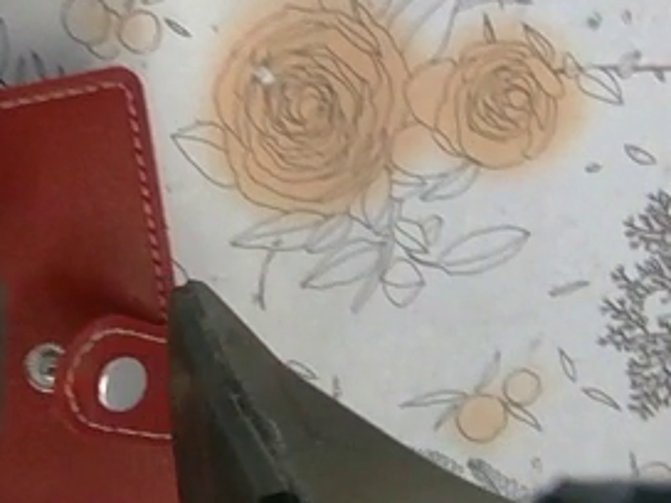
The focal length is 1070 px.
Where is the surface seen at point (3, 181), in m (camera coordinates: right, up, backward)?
(-0.058, 0.012, -0.180)

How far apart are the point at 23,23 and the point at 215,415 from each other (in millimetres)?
118

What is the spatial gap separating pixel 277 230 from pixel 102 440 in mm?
55

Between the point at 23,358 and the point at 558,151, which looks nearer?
the point at 23,358

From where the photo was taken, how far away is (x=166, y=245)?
196 millimetres

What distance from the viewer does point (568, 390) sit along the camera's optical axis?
25.0cm

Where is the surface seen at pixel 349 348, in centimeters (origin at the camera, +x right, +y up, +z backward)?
(0.2, -2.0, -22.8)

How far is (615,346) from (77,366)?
123mm

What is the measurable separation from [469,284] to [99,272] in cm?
8.3

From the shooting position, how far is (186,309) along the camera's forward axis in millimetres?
130

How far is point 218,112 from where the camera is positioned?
20.8 cm

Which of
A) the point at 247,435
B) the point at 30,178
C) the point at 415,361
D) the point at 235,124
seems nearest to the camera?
the point at 247,435

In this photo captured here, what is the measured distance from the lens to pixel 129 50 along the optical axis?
19.8cm

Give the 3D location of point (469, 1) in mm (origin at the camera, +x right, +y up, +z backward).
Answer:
(26, 51, -224)

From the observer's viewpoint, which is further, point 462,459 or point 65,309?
point 462,459

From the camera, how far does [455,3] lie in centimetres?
22.2

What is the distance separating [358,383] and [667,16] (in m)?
0.101

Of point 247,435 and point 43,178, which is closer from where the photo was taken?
point 247,435

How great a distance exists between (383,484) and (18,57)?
0.444 ft

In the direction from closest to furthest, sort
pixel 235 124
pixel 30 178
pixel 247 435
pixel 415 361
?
pixel 247 435 < pixel 30 178 < pixel 235 124 < pixel 415 361

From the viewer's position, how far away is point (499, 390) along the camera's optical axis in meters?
0.244

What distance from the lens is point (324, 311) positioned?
22.4 cm

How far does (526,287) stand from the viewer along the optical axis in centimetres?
24.1
